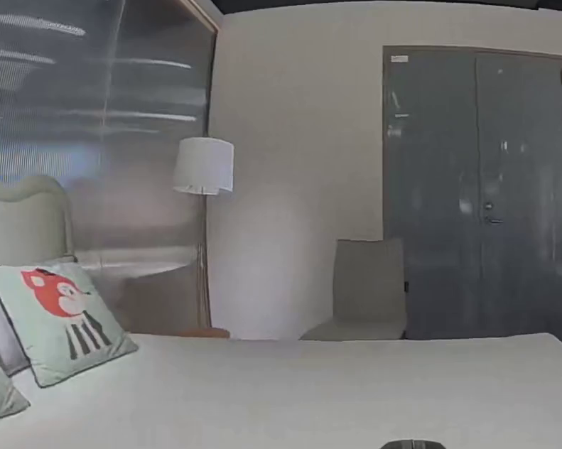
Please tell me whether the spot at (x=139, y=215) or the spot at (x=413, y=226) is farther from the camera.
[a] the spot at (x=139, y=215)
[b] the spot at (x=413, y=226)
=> b
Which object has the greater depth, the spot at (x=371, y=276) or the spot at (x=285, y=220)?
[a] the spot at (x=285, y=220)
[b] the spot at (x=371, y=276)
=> a
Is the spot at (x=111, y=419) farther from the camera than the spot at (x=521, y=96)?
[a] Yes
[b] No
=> b
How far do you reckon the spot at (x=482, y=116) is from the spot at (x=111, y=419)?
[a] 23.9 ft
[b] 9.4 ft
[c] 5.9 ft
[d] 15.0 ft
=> b
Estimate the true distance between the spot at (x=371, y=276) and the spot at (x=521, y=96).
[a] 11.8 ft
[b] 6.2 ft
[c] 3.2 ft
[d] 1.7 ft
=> b
